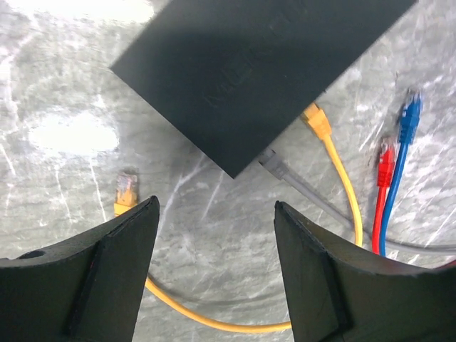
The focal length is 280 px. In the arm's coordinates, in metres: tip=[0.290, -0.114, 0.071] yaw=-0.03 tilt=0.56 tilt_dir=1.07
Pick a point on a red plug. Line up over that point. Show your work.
Red plug: at (387, 162)
Where the gripper would land: (196, 165)
Error right in the image ≈ 0.156 m
Error up in the image ≈ -0.005 m
Image right, in the arm's axes = (cos(yaw), sin(yaw)) = (cos(-0.03), sin(-0.03)) = (1.000, -0.030)
Image up, in the arm's axes = (-sin(yaw), cos(yaw)) = (0.030, 1.000)
Move = error right · image right + error up · image up = 0.156 · (1.000, -0.030) + (-0.005) · (0.030, 1.000) = (0.156, -0.010) m
Goal = tip + move = (0.290, -0.114) + (0.156, -0.010) = (0.446, -0.124) m
Length of the move = √(0.156² + (-0.010)²) = 0.156 m
Lined up to begin with (within 0.02 m)? 0.156 ≥ 0.02, so no
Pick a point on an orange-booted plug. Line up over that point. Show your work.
Orange-booted plug: at (127, 182)
Where the gripper would land: (196, 165)
Error right in the image ≈ -0.050 m
Error up in the image ≈ -0.005 m
Image right, in the arm's axes = (cos(yaw), sin(yaw)) = (cos(-0.03), sin(-0.03)) = (1.000, -0.030)
Image up, in the arm's axes = (-sin(yaw), cos(yaw)) = (0.030, 1.000)
Move = error right · image right + error up · image up = -0.050 · (1.000, -0.030) + (-0.005) · (0.030, 1.000) = (-0.050, -0.004) m
Goal = tip + move = (0.290, -0.114) + (-0.050, -0.004) = (0.240, -0.118) m
Length of the move = √((-0.050)² + (-0.004)²) = 0.050 m
Lined up to begin with (within 0.02 m)? 0.050 ≥ 0.02, so no
